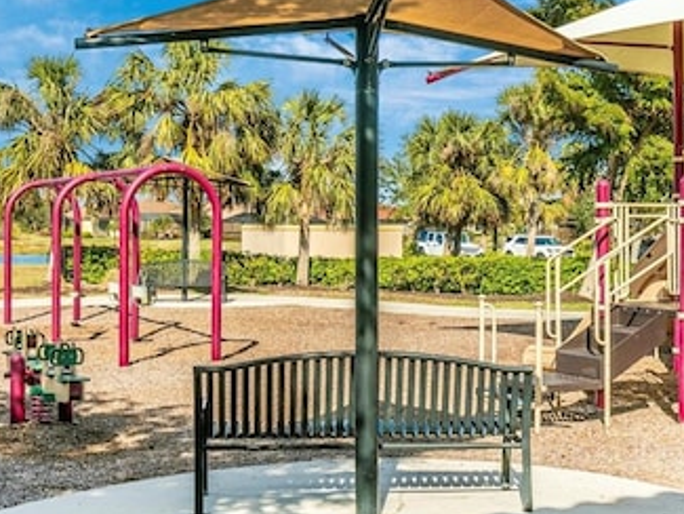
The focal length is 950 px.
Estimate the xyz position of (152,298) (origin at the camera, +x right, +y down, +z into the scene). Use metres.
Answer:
(-4.41, 0.95, 22.32)

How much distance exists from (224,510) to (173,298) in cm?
1949

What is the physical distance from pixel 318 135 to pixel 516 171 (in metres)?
10.2

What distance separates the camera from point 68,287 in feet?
95.7

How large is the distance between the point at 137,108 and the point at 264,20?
26.4 m

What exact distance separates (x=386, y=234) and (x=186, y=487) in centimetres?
3955

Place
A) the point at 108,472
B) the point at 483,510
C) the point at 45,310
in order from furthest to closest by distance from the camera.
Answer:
the point at 45,310 → the point at 108,472 → the point at 483,510

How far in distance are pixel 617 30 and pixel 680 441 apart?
15.0ft

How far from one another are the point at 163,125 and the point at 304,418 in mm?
25693

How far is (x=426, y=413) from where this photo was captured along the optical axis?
19.3 ft

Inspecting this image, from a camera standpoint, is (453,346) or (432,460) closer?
(432,460)

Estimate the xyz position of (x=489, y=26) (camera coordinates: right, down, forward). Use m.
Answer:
(0.92, -1.43, 5.89)

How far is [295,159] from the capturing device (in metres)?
31.1

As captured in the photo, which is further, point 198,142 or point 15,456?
point 198,142

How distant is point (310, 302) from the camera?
77.0ft

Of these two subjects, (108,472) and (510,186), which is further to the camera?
(510,186)

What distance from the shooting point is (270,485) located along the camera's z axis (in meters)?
6.23

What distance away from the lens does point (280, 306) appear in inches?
880

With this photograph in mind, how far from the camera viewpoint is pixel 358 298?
17.7 feet

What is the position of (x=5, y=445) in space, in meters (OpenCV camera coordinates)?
(-2.71, 1.51, 7.74)

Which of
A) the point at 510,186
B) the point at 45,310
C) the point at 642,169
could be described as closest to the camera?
the point at 45,310

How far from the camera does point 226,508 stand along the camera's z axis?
5.63 metres

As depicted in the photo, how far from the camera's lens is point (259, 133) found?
31.0 metres
